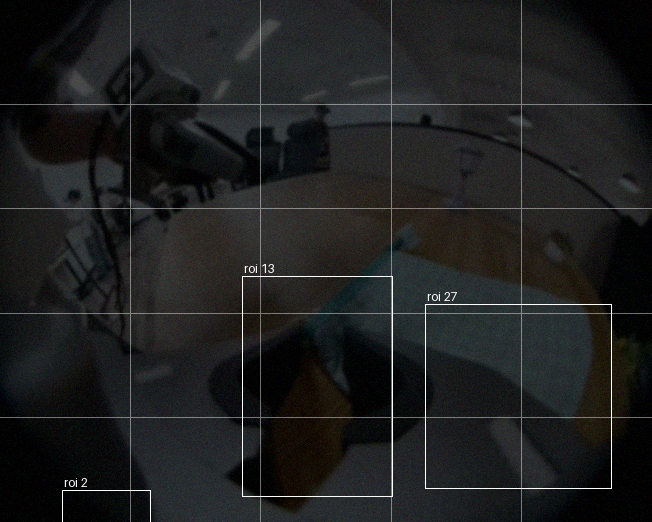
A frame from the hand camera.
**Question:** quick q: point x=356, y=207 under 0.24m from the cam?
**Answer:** no

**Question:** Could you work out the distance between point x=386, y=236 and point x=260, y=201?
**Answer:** 0.351m

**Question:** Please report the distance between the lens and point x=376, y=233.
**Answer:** 0.239m

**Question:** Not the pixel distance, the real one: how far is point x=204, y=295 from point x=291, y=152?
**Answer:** 1.532m

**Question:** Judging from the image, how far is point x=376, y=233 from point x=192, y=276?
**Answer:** 0.274m

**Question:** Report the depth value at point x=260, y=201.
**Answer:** 0.404m

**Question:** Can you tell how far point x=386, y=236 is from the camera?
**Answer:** 0.232m

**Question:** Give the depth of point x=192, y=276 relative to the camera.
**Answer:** 0.164m

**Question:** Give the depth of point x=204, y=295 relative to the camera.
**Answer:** 0.142m

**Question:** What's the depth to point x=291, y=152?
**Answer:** 1.278m

